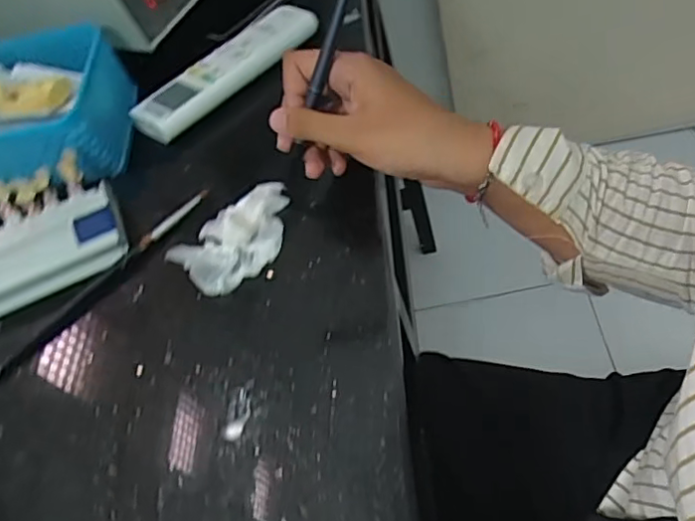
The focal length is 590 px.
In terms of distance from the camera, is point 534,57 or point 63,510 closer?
point 63,510

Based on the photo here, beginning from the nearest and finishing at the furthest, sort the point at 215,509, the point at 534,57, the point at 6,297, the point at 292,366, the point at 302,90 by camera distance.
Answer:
the point at 215,509
the point at 292,366
the point at 302,90
the point at 6,297
the point at 534,57

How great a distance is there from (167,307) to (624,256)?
27.7 centimetres

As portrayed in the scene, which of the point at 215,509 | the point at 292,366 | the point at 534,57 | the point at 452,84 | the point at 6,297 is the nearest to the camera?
the point at 215,509

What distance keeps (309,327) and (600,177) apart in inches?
7.60

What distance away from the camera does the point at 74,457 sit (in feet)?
1.069

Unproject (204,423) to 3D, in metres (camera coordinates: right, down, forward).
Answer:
(-0.067, 0.080, 0.317)

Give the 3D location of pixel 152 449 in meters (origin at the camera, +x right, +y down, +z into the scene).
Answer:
(-0.090, 0.092, 0.317)

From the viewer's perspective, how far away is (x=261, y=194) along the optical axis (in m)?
0.395

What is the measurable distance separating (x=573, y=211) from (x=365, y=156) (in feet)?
0.424

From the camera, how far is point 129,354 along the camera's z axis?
35.5 cm

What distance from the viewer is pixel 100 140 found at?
472mm

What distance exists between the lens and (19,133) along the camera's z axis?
0.453m

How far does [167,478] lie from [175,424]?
2.7 centimetres

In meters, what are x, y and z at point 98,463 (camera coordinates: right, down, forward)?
(-0.114, 0.097, 0.320)

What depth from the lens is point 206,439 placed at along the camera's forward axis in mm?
311

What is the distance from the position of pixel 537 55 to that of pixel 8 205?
103.5 cm

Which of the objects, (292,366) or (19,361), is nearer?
(292,366)

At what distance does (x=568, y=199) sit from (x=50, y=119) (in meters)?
0.351

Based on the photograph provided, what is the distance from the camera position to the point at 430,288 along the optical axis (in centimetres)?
125.9

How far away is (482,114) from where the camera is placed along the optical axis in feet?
4.745

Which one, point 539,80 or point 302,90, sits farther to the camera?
point 539,80

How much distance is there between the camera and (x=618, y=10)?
1004 millimetres
